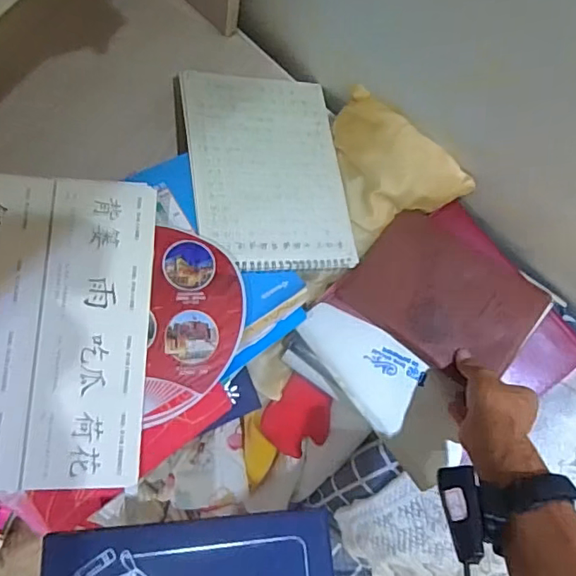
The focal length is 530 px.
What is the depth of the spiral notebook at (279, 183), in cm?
63.8
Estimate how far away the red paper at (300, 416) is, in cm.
82.1
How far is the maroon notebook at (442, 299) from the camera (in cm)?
65.3
